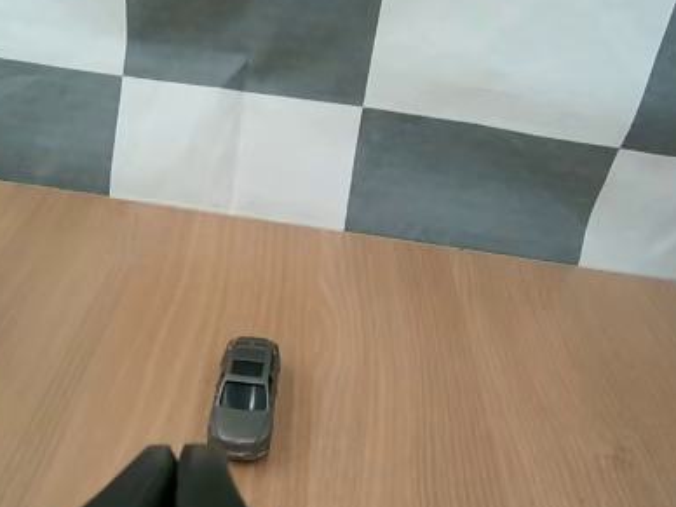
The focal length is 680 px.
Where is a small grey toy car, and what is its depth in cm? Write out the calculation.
Location: (241, 425)
Edges: (214, 394), (275, 402)
Size in pixels = √((275 - 214)² + (402 - 394)²) = 62 px
True size ≈ 2.6 cm
Distance from the camera = focal length × true size / size in pixels = 680 × 2.6 / 62 = 28.5 cm
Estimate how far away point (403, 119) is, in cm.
42.8
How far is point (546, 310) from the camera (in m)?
0.398
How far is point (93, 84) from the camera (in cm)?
43.7
